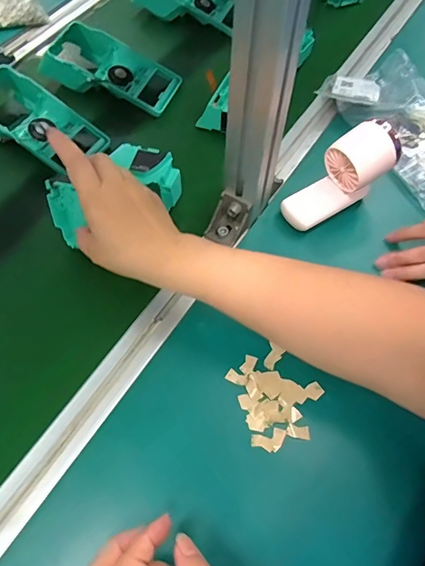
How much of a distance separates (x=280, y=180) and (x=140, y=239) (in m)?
0.23

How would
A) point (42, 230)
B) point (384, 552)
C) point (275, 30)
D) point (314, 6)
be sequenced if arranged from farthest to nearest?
point (314, 6), point (42, 230), point (384, 552), point (275, 30)

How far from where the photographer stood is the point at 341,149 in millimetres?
449

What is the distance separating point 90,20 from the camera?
699 millimetres

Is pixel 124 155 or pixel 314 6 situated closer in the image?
pixel 124 155

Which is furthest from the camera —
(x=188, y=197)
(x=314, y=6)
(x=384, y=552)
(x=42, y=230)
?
(x=314, y=6)

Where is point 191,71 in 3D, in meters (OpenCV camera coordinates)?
(-0.030, -0.303, 0.622)

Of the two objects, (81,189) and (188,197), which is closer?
(81,189)

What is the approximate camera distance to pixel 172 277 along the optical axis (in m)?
0.36

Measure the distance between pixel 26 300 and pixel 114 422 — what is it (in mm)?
171

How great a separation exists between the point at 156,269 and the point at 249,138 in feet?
0.49

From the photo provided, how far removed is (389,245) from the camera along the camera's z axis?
0.48 m

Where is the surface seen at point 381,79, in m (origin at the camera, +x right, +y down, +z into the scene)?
(0.229, -0.276, 0.600)

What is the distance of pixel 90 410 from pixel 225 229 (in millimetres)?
236

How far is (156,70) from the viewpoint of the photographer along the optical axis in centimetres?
59.9

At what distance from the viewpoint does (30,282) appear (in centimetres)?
46.5

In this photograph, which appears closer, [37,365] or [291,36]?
[291,36]

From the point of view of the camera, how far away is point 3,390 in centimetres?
41.1

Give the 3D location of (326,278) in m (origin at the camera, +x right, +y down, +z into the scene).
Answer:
(0.087, -0.003, 0.331)

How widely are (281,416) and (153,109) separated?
1.401 feet

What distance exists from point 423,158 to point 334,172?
127 mm

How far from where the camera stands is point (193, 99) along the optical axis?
1.968ft

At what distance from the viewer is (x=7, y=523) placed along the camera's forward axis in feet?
1.11
